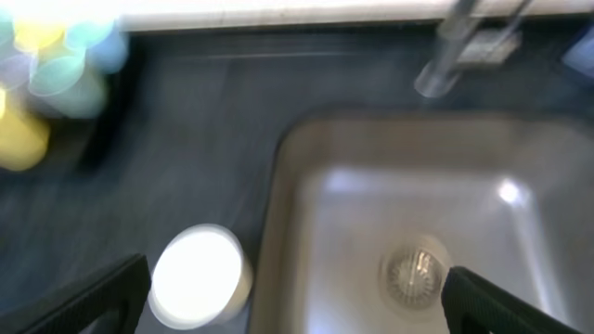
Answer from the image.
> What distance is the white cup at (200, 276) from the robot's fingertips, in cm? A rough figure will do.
20 cm.
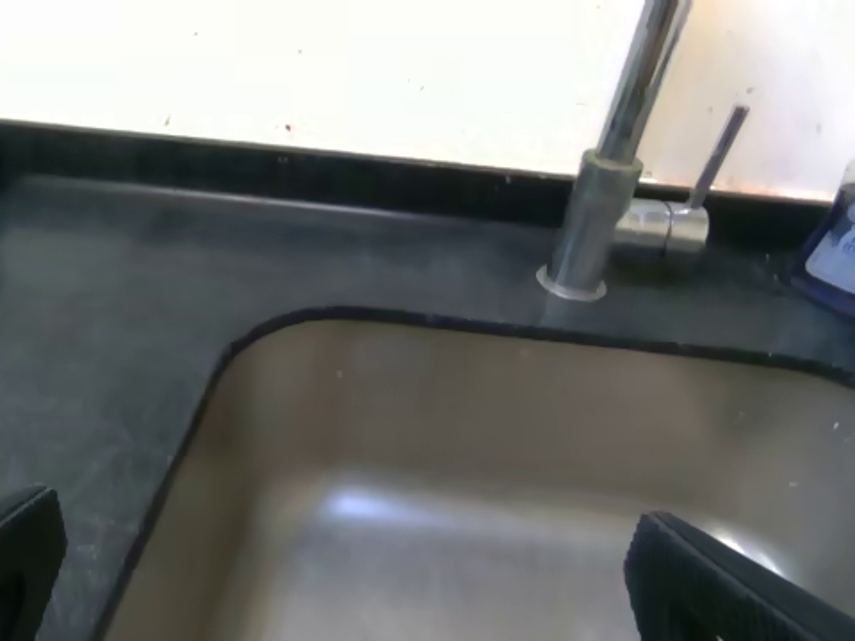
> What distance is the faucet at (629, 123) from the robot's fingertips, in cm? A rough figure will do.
33 cm.
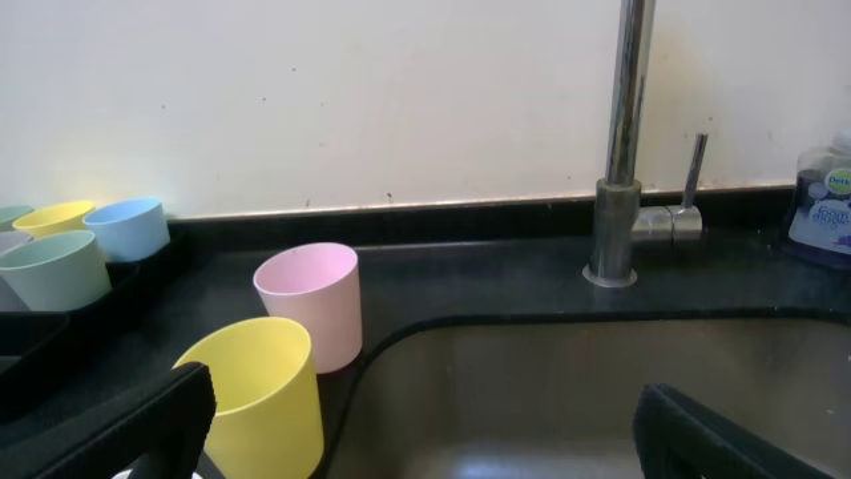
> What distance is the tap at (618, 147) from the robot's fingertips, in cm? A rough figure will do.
33 cm.
